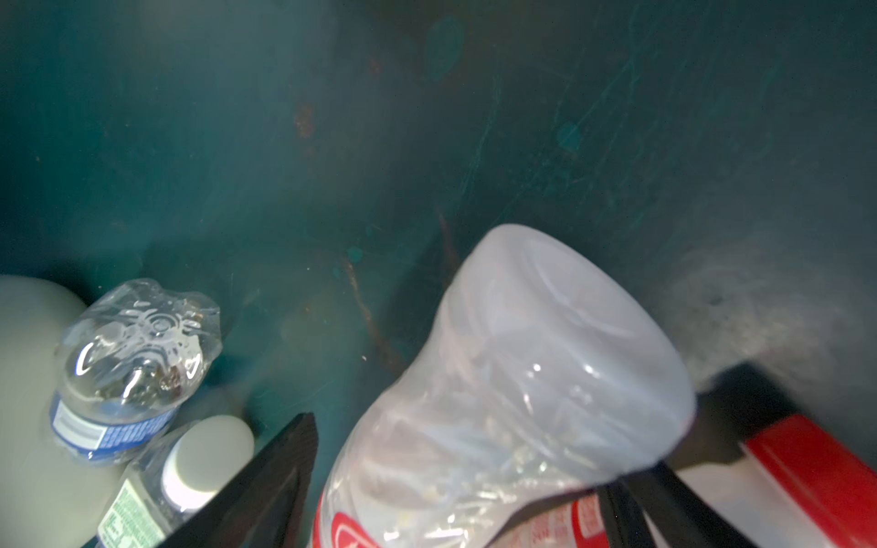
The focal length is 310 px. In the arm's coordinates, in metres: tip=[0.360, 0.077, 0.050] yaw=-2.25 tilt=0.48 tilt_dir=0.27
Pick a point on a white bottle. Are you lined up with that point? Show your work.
White bottle: pixel (187, 465)
Spot straight below the gripper: (473, 362)
Gap right in the picture ~ -0.147 m
Gap up in the picture ~ -0.067 m
Picture right, in the arm's axes = (cos(yaw), sin(yaw)) = (cos(-2.25), sin(-2.25)) = (-0.628, -0.778)
Picture up, in the arm's axes = (-sin(yaw), cos(yaw)) = (0.778, -0.628)
Move = gap right * picture right + gap up * picture up = -0.147 * (-0.628, -0.778) + (-0.067) * (0.778, -0.628) = (0.040, 0.156) m
Goal = tip + move = (0.360, 0.077) + (0.040, 0.156) = (0.400, 0.233) m
Distance to move = sqrt(0.040**2 + 0.156**2) = 0.161 m
Lined up (within 0.02 m)? 0.161 >= 0.02, so no
